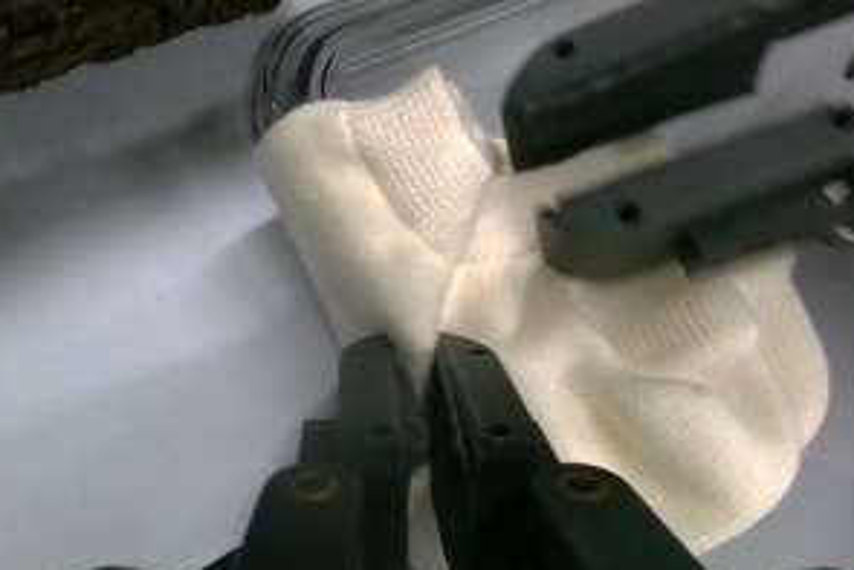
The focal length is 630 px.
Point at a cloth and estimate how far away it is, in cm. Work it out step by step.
Location: (667, 360)
Edges: (290, 115), (815, 428)
Apparent size = √((815 - 290)² + (428 - 115)²) = 611 px
Real size ≈ 8.0 cm
Distance = focal length · real size / apparent size = 630 · 8.0 / 611 = 8.2 cm
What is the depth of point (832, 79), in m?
0.209
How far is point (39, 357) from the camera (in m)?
0.098
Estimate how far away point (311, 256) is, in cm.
9.0
